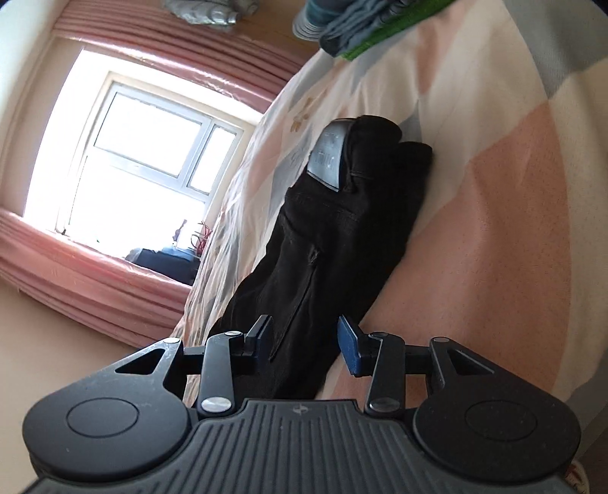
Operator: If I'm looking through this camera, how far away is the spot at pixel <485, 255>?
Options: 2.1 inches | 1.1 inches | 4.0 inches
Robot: 4.0 inches
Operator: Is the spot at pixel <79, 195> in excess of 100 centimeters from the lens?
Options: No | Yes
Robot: Yes
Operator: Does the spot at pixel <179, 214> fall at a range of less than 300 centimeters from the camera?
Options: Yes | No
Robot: Yes
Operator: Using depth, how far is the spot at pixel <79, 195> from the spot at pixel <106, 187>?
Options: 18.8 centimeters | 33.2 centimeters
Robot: 33.2 centimeters
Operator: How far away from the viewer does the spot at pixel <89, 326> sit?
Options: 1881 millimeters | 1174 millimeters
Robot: 1881 millimeters
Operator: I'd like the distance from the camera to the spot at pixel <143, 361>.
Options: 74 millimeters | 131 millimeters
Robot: 74 millimeters
